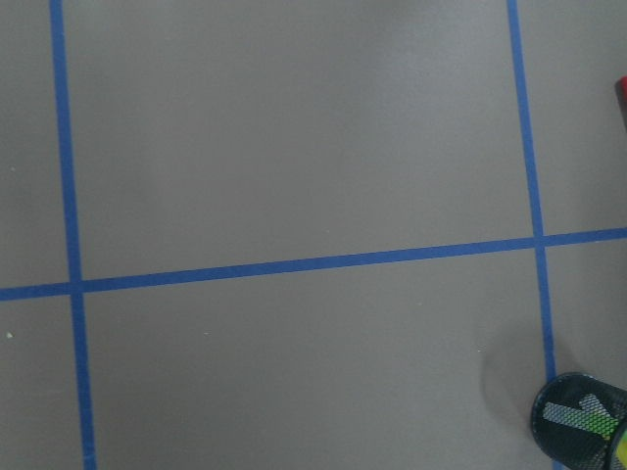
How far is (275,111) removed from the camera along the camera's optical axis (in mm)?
392

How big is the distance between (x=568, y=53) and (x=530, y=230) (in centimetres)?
17.2

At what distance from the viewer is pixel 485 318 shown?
1.338ft

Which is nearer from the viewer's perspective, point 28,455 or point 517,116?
point 28,455

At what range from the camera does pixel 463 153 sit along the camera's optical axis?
410 millimetres

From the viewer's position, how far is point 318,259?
1.289 feet

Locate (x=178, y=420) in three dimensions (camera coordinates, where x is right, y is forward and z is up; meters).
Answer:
(-0.111, 0.376, -0.152)

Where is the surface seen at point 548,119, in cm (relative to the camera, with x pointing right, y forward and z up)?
(21.7, 42.0, 10.8)

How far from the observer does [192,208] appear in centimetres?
38.2

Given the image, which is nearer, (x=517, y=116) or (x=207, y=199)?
(x=207, y=199)

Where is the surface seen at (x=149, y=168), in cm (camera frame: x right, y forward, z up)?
(-13.7, 37.9, 5.7)

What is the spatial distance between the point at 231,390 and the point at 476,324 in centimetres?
22.2

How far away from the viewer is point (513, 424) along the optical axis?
1.339 feet

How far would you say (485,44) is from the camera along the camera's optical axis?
1.362 ft

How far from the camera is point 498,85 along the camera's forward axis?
1.363 feet

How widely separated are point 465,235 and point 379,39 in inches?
7.51

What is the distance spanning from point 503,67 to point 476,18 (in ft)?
0.167

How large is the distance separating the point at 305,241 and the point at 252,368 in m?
0.117

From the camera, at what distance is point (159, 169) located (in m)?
0.380

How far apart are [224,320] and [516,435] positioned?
28.0cm

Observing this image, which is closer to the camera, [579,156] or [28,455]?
[28,455]
